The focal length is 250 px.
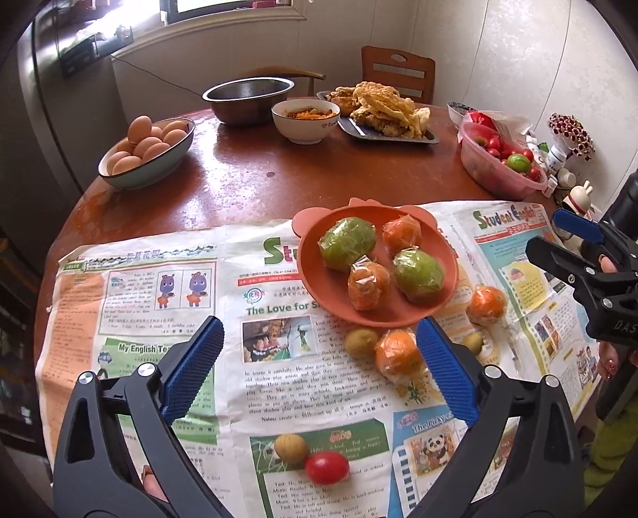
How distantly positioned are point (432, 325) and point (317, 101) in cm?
43.2

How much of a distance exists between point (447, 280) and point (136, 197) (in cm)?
42.7

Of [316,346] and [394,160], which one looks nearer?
[316,346]

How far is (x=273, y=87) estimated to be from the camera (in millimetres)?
453

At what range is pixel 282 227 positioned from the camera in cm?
25.8

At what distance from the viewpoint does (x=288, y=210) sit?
0.941ft

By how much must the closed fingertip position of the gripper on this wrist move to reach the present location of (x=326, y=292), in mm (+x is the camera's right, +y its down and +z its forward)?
(7, -2, 80)

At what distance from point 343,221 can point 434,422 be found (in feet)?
0.649

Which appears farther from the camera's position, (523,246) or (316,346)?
(523,246)

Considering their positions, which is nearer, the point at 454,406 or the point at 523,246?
the point at 454,406

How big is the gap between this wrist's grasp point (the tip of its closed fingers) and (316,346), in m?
0.074

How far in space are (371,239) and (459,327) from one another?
0.125 meters

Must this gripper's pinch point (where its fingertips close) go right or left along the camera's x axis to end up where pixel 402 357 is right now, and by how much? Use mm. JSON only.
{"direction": "right", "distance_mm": 58}

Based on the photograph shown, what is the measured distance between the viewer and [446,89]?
89.7 centimetres

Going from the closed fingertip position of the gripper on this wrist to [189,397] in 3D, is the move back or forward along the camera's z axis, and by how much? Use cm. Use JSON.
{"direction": "back", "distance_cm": 6.0}

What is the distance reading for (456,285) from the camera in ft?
0.669

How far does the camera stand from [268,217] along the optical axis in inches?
10.93

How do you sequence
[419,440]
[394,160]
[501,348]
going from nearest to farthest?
[419,440] < [501,348] < [394,160]

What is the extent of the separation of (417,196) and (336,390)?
0.893ft

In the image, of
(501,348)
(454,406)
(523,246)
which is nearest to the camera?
(454,406)

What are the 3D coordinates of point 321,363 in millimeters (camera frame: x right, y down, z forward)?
(2, 87, 184)

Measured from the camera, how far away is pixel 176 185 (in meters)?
0.309

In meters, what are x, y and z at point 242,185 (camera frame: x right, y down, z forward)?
(-0.103, -0.093, 0.312)

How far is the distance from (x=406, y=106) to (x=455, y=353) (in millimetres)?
474

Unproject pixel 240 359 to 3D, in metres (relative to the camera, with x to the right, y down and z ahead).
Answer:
(-0.063, 0.085, 0.180)

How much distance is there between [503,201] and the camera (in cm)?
34.4

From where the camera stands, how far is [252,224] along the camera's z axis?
258mm
